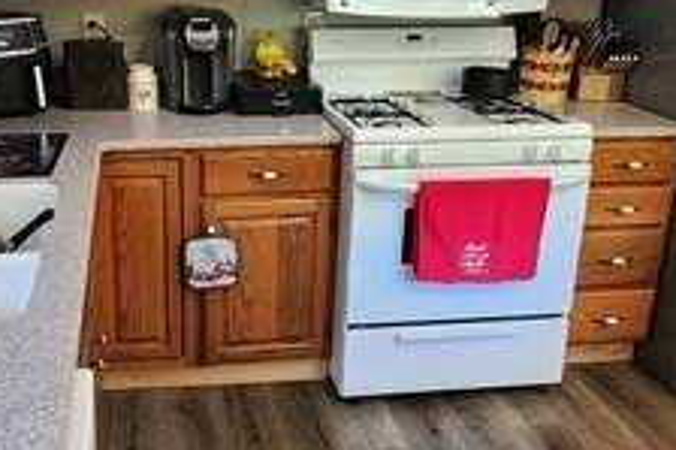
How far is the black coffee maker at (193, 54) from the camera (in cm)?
278.3
